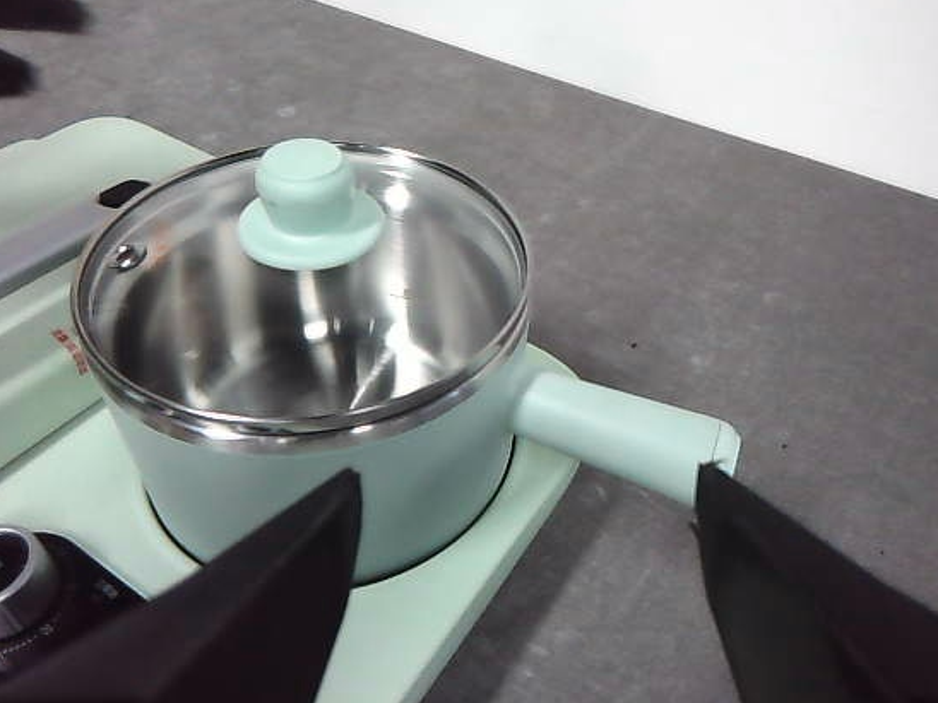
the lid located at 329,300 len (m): 0.153
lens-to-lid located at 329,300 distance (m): 0.258
